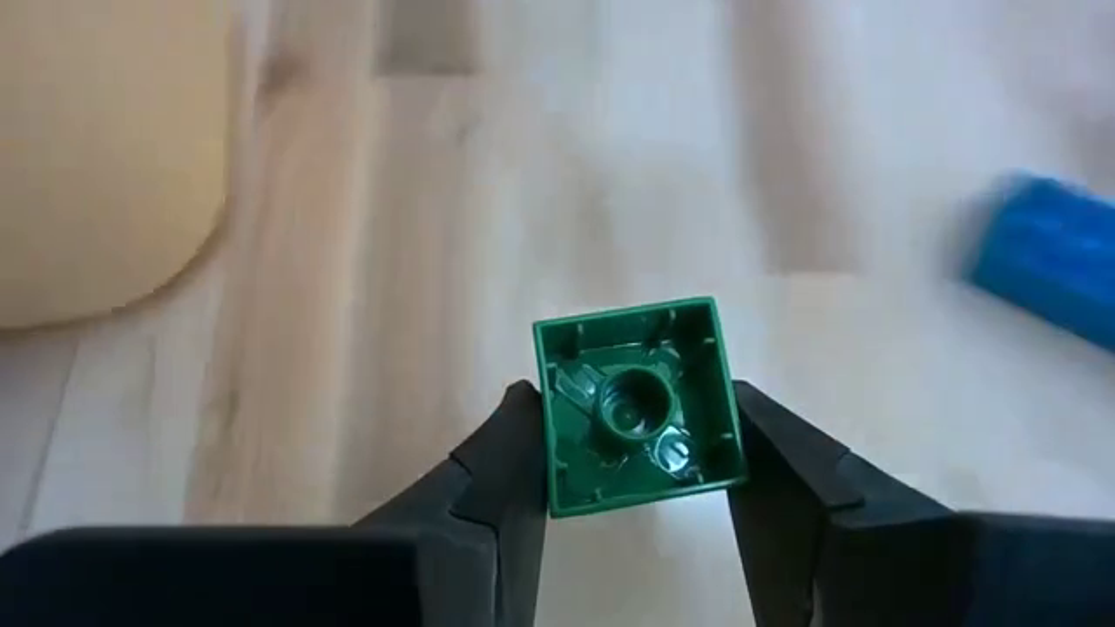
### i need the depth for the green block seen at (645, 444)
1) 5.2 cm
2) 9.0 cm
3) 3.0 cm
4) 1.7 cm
2

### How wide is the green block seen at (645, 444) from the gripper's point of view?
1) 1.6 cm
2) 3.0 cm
2

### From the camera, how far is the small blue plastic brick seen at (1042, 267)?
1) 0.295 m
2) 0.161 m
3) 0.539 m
2

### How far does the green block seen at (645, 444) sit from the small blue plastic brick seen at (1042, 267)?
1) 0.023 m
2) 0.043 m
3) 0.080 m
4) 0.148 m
4

